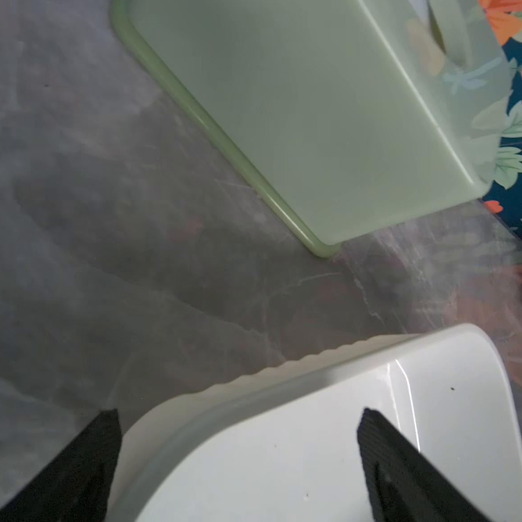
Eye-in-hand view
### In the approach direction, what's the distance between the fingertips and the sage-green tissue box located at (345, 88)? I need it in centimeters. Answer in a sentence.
Depth-wise, along the approach, the sage-green tissue box located at (345, 88) lies in front of the fingers by 7.7 centimeters.

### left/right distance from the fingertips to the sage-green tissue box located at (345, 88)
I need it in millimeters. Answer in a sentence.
The left/right gap between the gripper fingers and the sage-green tissue box located at (345, 88) measures 41 millimeters right.

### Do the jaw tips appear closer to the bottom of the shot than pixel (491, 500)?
No.

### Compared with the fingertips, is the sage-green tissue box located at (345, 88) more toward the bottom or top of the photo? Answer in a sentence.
The sage-green tissue box located at (345, 88) is closer to the top edge than the fingertips.

